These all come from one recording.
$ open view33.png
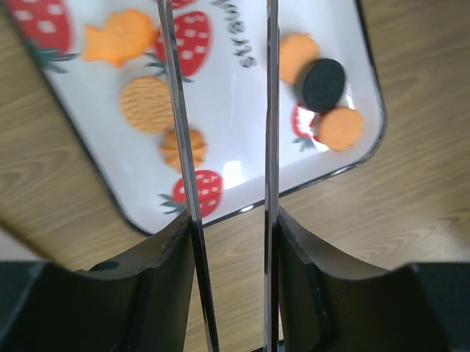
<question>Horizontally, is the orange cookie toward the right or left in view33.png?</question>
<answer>Left.</answer>
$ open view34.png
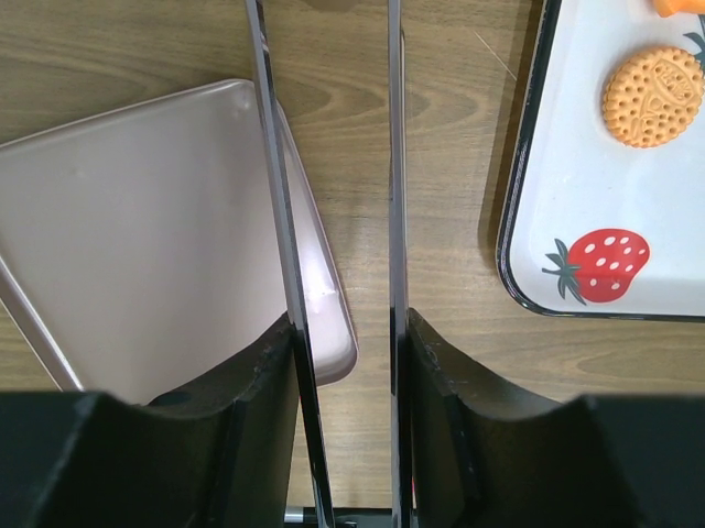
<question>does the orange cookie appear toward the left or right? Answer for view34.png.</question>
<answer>Right.</answer>
